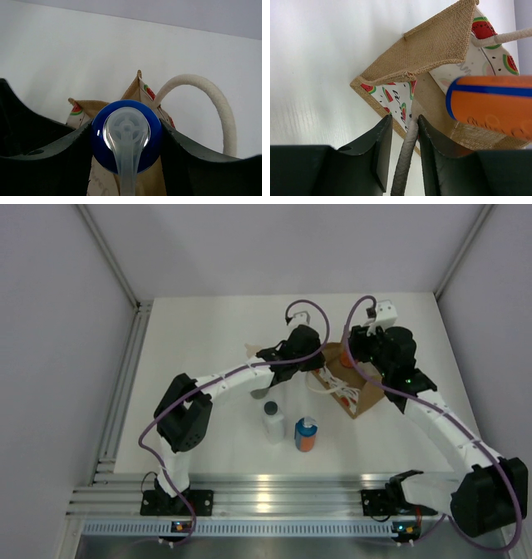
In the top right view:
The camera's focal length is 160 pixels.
> The orange bottle at pixel <491, 106> left of the gripper?
no
